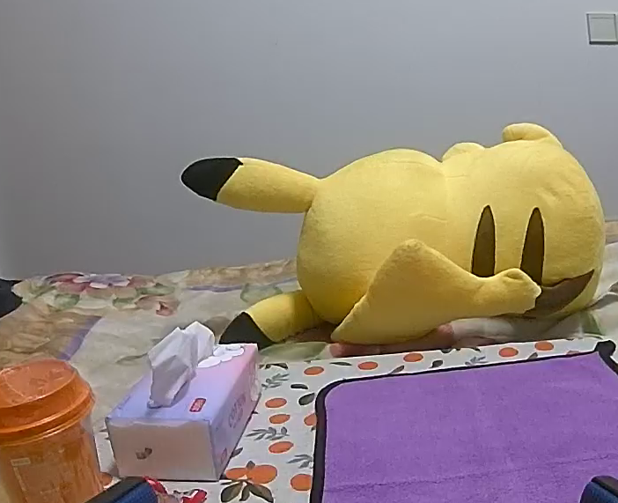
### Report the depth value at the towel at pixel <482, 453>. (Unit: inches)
18.4 in

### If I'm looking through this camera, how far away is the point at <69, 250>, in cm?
192.0 cm

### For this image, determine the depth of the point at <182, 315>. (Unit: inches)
37.1 in

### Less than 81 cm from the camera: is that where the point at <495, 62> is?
No

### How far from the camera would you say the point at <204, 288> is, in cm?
105.2 cm

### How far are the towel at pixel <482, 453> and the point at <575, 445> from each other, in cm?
7.3 cm

